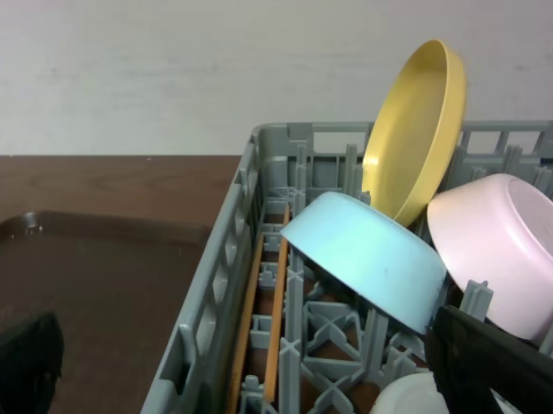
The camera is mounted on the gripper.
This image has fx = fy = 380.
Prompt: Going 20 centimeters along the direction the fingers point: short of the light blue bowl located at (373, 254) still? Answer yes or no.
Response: No

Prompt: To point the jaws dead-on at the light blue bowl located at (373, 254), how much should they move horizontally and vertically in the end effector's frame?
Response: Right: 7.9 centimeters, down: 4.7 centimeters

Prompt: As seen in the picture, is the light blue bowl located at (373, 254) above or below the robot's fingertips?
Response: Above

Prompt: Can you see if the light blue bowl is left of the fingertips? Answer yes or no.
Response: No

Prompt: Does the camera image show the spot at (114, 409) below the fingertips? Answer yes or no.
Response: Yes

